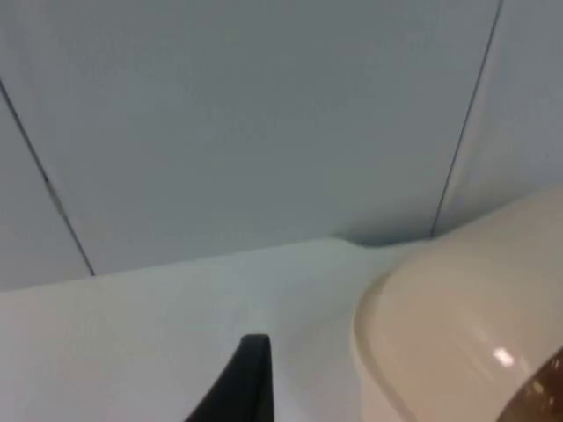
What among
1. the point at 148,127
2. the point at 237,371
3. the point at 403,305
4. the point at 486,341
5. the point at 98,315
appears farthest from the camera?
the point at 98,315

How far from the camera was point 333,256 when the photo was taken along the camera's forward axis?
2.018 ft

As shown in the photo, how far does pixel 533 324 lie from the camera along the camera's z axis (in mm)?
277

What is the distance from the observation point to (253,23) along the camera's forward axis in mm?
418

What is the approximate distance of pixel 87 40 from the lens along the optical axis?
1.319ft

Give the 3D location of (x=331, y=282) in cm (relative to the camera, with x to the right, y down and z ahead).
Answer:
(5.1, 6.8, 59.0)

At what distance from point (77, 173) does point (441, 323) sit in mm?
345

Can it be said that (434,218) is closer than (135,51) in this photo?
No

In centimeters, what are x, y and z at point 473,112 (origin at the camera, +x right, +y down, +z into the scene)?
(18.5, -10.6, 53.1)

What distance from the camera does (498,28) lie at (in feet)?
1.521

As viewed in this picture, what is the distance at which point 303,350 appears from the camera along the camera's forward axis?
0.533 metres

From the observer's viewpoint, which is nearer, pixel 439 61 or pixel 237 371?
pixel 237 371

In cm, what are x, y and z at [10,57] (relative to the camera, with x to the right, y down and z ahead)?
(-20.2, -12.0, 40.0)

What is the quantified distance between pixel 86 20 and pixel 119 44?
28 mm

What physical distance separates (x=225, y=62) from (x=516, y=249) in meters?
0.265

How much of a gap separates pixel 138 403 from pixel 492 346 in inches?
13.27

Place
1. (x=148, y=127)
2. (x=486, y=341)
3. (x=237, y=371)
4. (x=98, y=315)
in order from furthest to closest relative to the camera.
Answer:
(x=98, y=315)
(x=148, y=127)
(x=486, y=341)
(x=237, y=371)

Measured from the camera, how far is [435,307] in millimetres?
326

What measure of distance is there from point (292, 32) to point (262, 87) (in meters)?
0.054

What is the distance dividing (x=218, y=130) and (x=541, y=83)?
31.0cm

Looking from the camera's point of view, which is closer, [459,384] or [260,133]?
[459,384]

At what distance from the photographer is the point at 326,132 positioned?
515 mm

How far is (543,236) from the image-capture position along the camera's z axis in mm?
310
